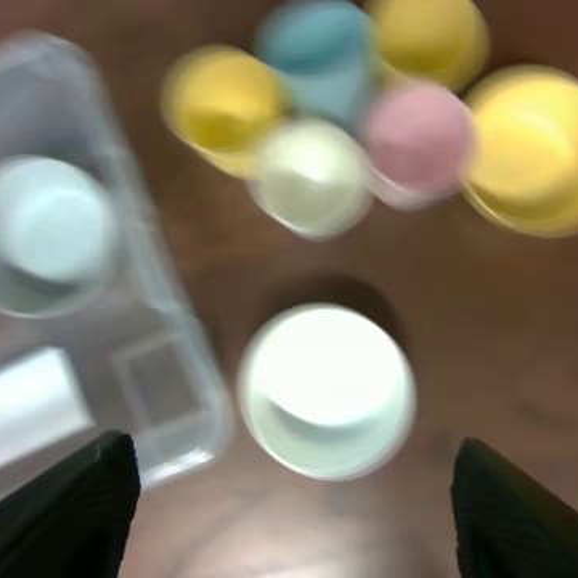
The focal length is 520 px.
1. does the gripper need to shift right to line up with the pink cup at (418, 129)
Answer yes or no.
Yes
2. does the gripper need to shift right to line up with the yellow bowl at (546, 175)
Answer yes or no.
Yes
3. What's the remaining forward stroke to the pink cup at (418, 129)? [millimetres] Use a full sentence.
Looking down the gripper's axis, the fingertips are behind the pink cup at (418, 129) by 297 millimetres.
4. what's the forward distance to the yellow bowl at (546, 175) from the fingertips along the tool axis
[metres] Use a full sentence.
The gripper's remaining advance to be level with the yellow bowl at (546, 175) is 0.351 metres.
